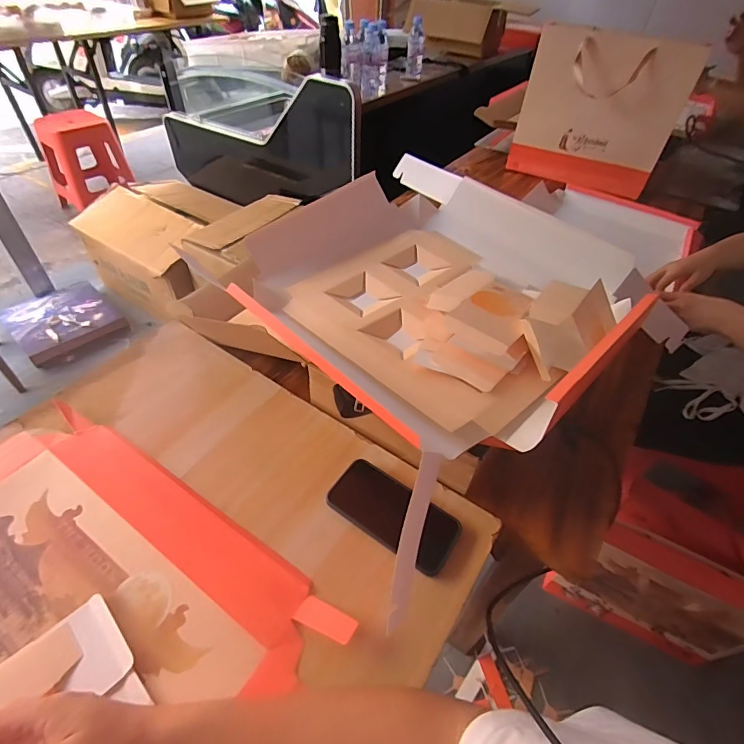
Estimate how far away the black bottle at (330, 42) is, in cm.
144.0
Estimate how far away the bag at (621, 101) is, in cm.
114.2
